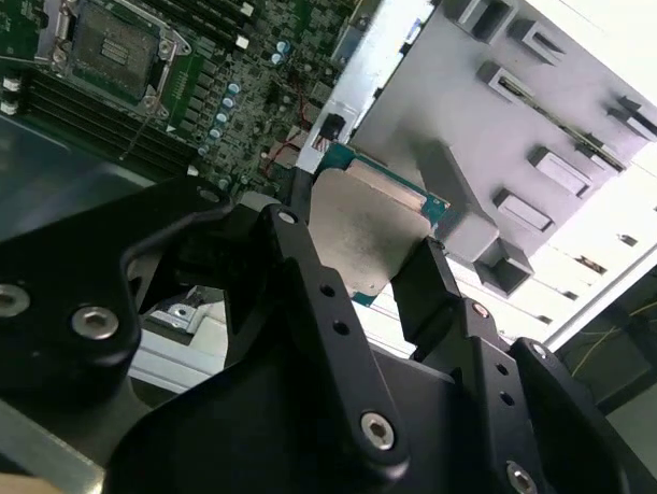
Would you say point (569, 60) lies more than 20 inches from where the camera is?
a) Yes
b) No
b) No
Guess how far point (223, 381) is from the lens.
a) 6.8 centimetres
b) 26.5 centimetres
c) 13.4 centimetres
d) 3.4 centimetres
a) 6.8 centimetres
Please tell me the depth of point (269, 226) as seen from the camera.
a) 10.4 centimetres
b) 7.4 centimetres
a) 10.4 centimetres
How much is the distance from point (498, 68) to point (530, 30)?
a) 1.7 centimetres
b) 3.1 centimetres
b) 3.1 centimetres
